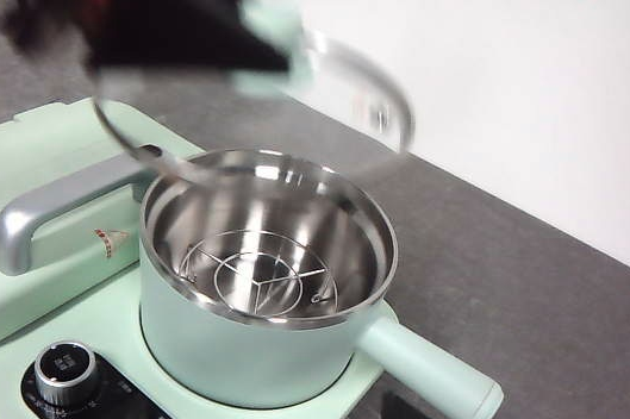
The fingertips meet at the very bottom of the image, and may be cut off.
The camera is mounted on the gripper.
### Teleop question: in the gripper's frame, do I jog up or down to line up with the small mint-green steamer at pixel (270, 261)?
Down

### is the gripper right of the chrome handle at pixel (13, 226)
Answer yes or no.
Yes

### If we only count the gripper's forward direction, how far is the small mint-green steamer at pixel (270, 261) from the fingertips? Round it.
~25 centimetres

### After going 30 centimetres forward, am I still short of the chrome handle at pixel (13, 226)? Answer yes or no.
No

